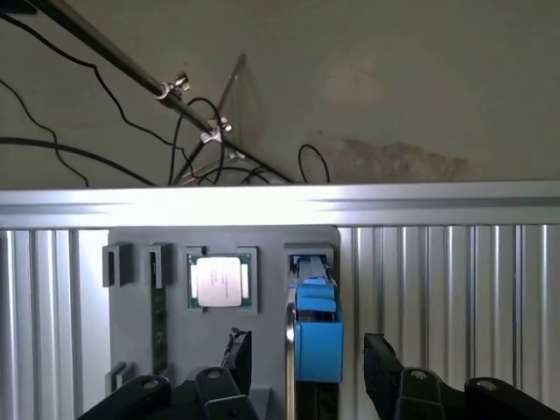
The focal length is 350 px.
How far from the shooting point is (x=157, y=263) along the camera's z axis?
11.19 inches

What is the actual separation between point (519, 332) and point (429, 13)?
1150 mm

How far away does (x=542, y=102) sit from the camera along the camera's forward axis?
3.575ft

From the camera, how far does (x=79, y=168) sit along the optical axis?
1197 millimetres

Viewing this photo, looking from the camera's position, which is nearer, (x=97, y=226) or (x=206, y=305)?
(x=206, y=305)

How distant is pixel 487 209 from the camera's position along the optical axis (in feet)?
0.97

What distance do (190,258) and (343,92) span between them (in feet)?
3.22

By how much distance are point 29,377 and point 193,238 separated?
0.21 meters

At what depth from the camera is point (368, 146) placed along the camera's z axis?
44.13 inches

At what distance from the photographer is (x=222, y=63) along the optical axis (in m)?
1.15

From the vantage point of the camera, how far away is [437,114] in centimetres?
111.0

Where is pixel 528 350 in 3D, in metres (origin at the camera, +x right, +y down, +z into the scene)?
(0.218, 0.119, 0.298)

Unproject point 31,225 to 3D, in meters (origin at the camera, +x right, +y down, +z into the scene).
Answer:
(-0.232, 0.011, 0.319)

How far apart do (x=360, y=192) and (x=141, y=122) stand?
1.06 meters

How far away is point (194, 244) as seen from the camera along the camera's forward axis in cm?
30.5

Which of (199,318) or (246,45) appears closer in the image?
(199,318)

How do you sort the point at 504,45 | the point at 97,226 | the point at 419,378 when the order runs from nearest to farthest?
the point at 419,378
the point at 97,226
the point at 504,45

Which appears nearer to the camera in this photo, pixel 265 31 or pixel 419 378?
pixel 419 378

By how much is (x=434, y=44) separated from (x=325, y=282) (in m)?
1.22

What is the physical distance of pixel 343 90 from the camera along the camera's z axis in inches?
44.36

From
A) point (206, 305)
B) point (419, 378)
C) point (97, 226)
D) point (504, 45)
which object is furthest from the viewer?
point (504, 45)

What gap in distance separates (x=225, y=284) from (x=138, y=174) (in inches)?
39.31

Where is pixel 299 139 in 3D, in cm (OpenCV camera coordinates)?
(6.7, -24.5, 113.2)
